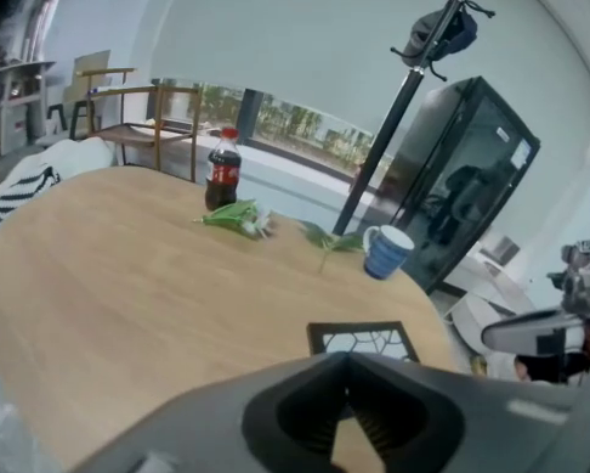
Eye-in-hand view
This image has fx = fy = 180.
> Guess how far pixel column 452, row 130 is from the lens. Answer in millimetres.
378 millimetres
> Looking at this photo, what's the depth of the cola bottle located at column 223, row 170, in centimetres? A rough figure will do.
30 centimetres
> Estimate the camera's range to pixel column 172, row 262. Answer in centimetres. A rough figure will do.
24 centimetres
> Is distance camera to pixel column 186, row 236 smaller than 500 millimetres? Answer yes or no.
yes
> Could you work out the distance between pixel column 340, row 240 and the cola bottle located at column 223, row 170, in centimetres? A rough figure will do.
24 centimetres
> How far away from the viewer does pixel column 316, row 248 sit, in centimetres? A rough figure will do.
34 centimetres
